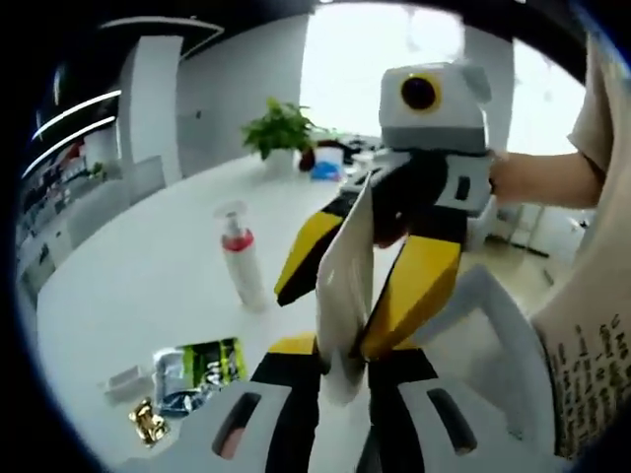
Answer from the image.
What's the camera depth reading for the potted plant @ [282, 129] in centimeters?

~81.9 centimeters.

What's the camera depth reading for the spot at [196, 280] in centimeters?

~34.6 centimeters.

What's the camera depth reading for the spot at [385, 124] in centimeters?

~12.8 centimeters.

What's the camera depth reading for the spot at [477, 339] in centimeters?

~19.8 centimeters.

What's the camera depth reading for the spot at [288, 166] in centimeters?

~92.4 centimeters.

